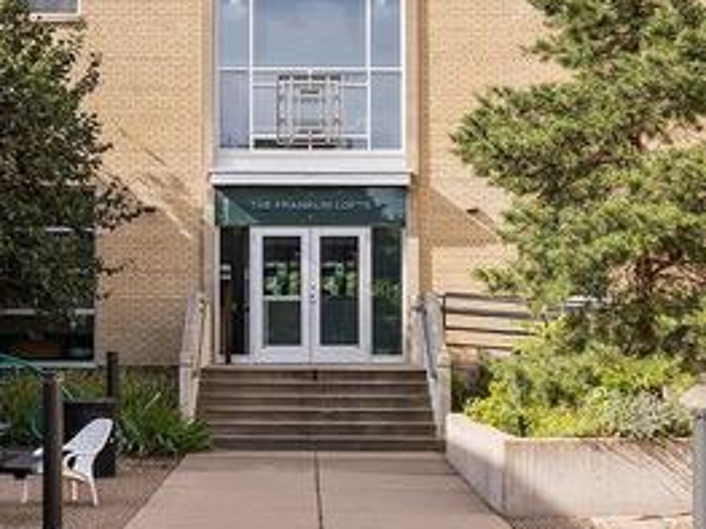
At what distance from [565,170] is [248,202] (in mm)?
9583

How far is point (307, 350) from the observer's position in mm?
24052

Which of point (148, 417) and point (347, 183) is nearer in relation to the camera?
point (148, 417)

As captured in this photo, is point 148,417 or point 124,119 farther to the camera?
point 124,119

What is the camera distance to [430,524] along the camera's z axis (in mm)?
12173

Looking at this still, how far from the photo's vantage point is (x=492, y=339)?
23568 mm

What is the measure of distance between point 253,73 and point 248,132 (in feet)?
2.96

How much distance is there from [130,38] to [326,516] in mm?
12730

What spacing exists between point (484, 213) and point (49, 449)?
1402 centimetres

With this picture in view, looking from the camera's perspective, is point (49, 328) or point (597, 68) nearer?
point (597, 68)

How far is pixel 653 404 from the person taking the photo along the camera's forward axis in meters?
13.9

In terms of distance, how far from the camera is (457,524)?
12.2 meters

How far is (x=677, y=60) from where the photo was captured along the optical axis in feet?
46.5

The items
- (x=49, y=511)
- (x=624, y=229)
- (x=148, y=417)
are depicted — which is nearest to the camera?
(x=49, y=511)

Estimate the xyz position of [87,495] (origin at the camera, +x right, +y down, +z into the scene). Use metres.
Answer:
(-2.27, 1.96, 13.89)

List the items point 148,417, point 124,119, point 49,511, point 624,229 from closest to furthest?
1. point 49,511
2. point 624,229
3. point 148,417
4. point 124,119

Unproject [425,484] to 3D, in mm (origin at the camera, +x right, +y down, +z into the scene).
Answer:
(674, 2048, 15275)

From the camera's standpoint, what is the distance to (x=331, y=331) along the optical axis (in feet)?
79.1

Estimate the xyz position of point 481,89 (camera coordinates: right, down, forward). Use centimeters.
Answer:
(188, -254, 2348)

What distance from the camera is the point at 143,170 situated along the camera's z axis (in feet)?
77.6

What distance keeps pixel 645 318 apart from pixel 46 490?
6.22 m

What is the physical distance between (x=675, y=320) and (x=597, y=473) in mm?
1711

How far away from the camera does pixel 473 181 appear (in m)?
23.7
